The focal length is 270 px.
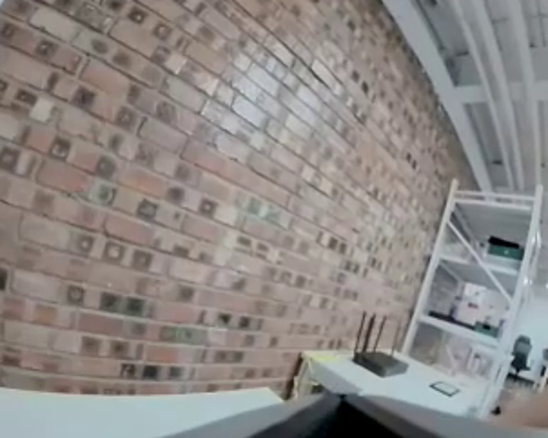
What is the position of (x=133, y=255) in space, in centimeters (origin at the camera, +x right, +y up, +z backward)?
(-37.0, -8.6, -69.1)

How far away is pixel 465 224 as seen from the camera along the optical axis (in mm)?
2178

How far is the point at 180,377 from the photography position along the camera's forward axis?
2.522 ft

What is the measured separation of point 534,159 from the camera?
7.413ft

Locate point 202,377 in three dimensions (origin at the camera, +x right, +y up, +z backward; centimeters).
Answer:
(-25.4, -51.3, -81.5)

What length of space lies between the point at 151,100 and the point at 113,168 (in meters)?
0.200

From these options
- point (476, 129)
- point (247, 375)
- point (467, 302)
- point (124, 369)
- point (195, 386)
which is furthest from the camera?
point (476, 129)

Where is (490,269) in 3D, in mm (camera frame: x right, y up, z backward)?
(1550, -329, -1562)

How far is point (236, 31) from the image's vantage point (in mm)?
822

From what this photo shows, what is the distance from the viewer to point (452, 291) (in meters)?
2.186

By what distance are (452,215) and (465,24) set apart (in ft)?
4.888

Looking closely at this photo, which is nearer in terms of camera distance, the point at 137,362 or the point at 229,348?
the point at 137,362

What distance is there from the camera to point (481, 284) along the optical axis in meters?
1.946

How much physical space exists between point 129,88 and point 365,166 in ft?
3.399

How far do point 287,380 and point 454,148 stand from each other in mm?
2365

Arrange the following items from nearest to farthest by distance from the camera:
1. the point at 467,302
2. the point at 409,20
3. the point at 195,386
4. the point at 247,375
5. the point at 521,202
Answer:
the point at 195,386 < the point at 247,375 < the point at 409,20 < the point at 521,202 < the point at 467,302

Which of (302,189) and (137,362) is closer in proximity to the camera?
(137,362)

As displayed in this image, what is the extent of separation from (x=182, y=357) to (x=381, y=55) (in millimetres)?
1665

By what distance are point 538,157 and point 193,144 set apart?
3.290m

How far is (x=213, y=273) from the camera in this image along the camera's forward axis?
0.837 m

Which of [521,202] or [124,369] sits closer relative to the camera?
[124,369]

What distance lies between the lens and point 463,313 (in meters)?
1.944

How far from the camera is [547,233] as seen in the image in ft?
9.738
